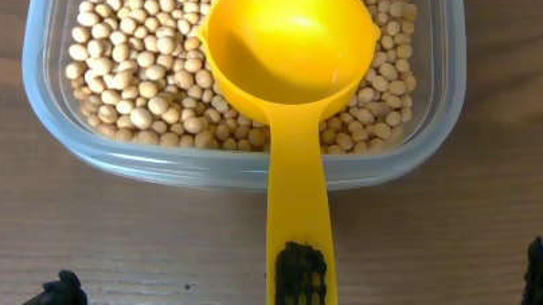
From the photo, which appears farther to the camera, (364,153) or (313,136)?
(364,153)

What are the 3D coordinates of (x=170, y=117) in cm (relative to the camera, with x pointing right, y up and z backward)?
(-3.9, 1.4, -17.2)

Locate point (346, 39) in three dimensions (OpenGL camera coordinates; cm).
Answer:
(3.1, 4.7, -17.8)

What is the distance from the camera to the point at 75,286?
9.5 cm

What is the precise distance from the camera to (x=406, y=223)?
0.736 feet

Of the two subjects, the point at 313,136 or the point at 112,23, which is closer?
the point at 313,136

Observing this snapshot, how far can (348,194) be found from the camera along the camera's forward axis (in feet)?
0.74

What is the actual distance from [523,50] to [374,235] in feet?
0.46

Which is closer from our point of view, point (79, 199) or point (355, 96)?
point (355, 96)

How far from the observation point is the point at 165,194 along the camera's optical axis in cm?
22.4

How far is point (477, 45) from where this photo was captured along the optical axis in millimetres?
244

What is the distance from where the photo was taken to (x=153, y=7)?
0.18 meters

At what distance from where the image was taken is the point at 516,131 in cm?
23.5

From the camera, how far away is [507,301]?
0.717 feet

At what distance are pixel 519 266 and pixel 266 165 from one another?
0.518 feet

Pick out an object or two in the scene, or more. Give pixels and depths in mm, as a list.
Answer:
- scoop [289, 42]: 187 mm
- container [446, 57]: 162 mm

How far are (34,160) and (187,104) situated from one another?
0.10 m
